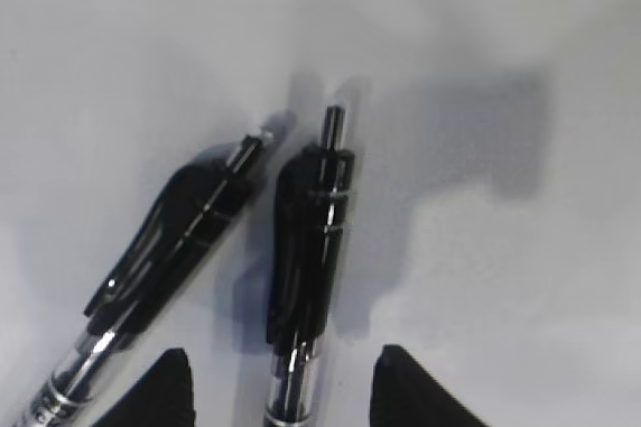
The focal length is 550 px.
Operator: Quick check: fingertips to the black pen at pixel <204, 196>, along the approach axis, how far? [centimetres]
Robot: 1.0 cm
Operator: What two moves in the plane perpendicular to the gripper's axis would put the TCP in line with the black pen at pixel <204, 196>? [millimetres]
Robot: left by 15 mm / up by 35 mm
